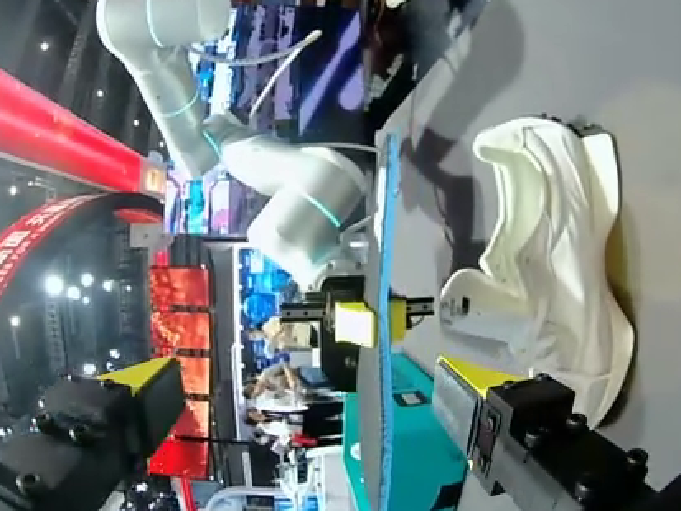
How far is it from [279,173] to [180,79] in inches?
9.55

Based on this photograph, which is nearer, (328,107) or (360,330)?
(360,330)

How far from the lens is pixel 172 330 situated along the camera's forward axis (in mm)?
6170

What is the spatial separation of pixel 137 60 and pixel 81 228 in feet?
17.74

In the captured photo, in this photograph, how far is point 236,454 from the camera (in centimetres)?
588.3

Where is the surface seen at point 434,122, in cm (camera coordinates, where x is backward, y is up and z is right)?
(-61.6, 25.0, 18.2)

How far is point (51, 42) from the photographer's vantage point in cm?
308.8

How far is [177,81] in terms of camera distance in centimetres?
48.0

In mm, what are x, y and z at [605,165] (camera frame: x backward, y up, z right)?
(-226, 72, 227)

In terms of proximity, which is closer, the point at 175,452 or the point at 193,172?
the point at 193,172

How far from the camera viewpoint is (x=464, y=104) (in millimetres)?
499

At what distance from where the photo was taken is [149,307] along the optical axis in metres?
6.08

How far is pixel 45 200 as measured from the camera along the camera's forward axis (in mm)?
3936

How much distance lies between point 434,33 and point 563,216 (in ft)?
8.06

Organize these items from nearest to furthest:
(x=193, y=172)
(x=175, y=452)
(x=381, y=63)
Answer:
(x=193, y=172) < (x=381, y=63) < (x=175, y=452)

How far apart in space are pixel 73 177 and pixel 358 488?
18.873 ft

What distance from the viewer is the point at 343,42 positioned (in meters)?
2.55

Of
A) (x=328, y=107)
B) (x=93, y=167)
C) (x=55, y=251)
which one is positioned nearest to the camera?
(x=328, y=107)

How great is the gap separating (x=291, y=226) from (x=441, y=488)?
0.47 metres

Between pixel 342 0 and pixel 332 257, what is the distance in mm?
4342

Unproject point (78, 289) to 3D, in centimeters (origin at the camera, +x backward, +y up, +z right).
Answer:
(-455.8, -62.1, -429.2)

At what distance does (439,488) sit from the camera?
1.489 feet

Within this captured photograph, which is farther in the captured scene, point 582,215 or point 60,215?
point 60,215
